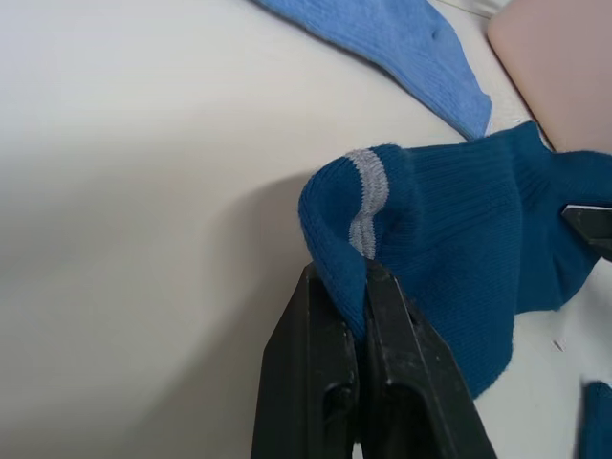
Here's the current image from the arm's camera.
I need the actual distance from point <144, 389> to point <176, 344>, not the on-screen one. 1.0 cm.
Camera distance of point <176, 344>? 7.3 cm.
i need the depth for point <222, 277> 8.4 cm.
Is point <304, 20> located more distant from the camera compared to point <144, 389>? Yes.
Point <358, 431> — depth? 6.2 cm.
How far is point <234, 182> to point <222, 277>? 2.6 cm.
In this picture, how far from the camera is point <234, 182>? 9.7 cm.
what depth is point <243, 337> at 8.0 cm.
